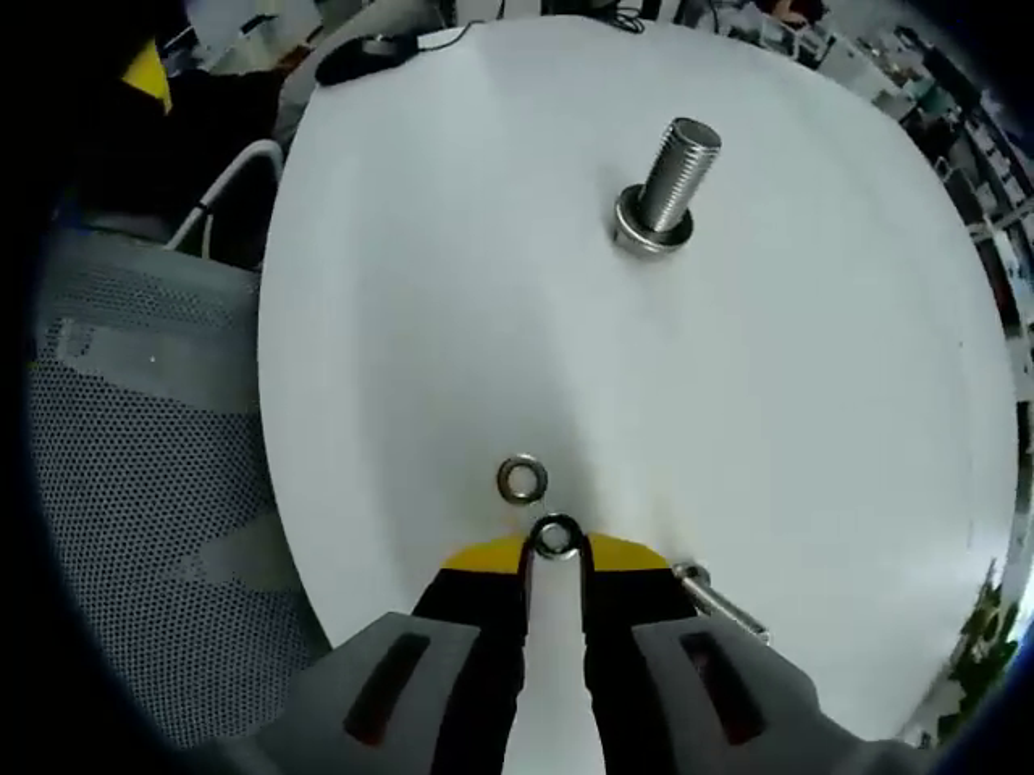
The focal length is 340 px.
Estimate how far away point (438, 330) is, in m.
0.14
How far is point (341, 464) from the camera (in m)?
0.13
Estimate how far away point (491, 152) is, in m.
0.16
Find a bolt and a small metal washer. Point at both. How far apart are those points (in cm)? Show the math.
Bolt: at (651, 210), depth ≈ 12.2 cm
Small metal washer: at (522, 460), depth ≈ 12.8 cm
Offset across the image ≈ 11.3 cm
Depth offset = 12.8 - 12.2 = 0.6 cm
Total distance = sqrt(offset across the image^2 + depth offset^2) = sqrt(11.3^2 + 0.6^2) = 11.3 cm
